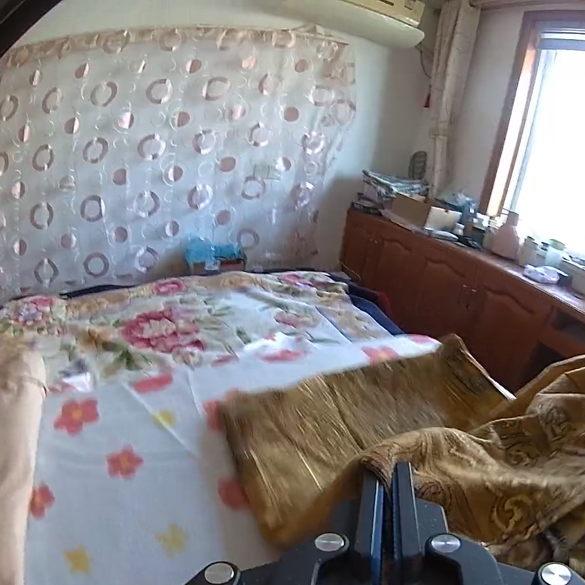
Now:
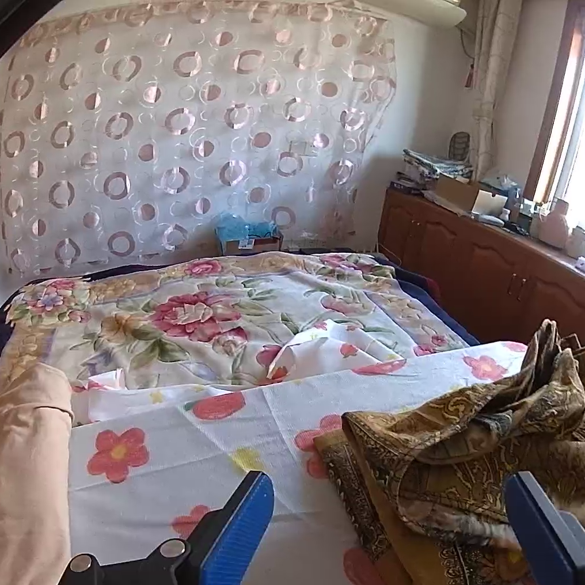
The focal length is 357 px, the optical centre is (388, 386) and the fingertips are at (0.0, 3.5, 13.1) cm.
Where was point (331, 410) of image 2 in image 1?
[235, 385]
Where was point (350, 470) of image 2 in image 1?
[235, 425]
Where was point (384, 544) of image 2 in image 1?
[250, 475]
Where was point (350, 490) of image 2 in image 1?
[233, 439]
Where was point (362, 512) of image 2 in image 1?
[238, 454]
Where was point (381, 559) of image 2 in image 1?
[248, 486]
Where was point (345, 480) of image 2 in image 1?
[231, 432]
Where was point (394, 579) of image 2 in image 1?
[254, 499]
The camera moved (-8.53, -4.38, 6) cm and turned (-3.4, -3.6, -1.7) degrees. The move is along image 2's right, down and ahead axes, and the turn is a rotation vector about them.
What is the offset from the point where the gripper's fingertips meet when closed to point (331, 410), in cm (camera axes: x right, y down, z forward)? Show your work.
Match in image 1: (235, 385)
Lens distortion: too large to triangulate
Depth ≈ 28.5 cm
Right of the camera = (x - centre x) * depth / focal length = (331 - 388) * 28.5 / 357 = -4.6 cm
Down from the camera = (y - centre y) * depth / focal length = (410 - 386) * 28.5 / 357 = 1.9 cm
From the fingertips = (right, down, depth) - fingertips = (-4.6, 1.9, 28.5) - (0.0, 3.5, 13.1) = (-4.6, -1.6, 15.4) cm
Between the fingers? no
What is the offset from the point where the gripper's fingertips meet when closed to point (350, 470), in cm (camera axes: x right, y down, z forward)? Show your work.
Match in image 1: (235, 425)
Lens distortion: too large to triangulate
Depth ≈ 22.1 cm
Right of the camera = (x - centre x) * depth / focal length = (350 - 388) * 22.1 / 357 = -2.4 cm
Down from the camera = (y - centre y) * depth / focal length = (470 - 386) * 22.1 / 357 = 5.2 cm
From the fingertips = (right, down, depth) - fingertips = (-2.4, 5.2, 22.1) - (0.0, 3.5, 13.1) = (-2.4, 1.7, 9.0) cm
Between the fingers? no
